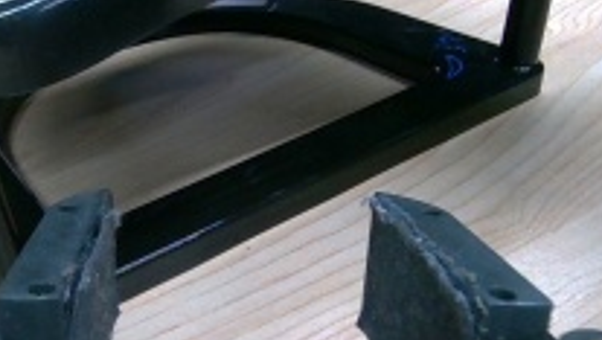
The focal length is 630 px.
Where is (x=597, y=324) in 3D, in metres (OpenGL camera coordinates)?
(0.086, -0.046, -0.203)

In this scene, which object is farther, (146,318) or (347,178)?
(347,178)

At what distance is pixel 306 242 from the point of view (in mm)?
232

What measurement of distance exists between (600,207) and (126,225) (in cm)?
17.1

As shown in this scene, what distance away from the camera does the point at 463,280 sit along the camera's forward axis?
80mm

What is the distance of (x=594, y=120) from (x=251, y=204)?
163 mm

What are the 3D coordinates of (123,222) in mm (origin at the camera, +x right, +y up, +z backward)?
(-64, -19, -221)

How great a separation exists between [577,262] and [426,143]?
78 millimetres

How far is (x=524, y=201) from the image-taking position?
0.831ft

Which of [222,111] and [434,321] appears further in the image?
[222,111]

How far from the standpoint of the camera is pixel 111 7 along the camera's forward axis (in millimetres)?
144

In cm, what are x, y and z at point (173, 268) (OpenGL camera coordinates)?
(-4.4, -3.4, -21.4)

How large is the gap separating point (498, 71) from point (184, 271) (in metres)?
0.18

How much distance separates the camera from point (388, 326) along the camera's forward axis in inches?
3.89

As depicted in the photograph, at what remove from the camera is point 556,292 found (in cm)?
21.4

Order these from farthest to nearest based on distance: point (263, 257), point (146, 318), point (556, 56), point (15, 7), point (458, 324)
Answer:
point (556, 56) > point (263, 257) > point (146, 318) > point (15, 7) > point (458, 324)

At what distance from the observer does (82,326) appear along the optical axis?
0.241 ft

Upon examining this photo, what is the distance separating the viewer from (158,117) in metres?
0.31

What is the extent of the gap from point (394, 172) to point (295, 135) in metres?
0.05

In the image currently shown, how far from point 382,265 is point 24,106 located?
0.28m

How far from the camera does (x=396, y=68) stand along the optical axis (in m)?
0.34

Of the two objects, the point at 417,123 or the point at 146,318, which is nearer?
the point at 146,318

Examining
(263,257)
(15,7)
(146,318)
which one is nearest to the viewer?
(15,7)
